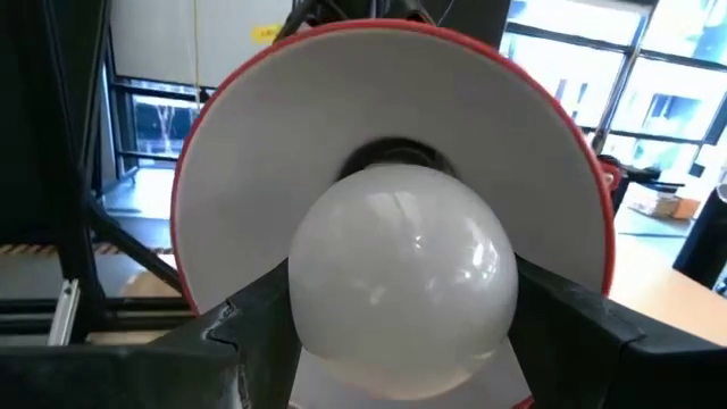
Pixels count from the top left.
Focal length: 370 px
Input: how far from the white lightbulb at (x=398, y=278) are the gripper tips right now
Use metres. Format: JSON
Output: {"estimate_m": 0.031}
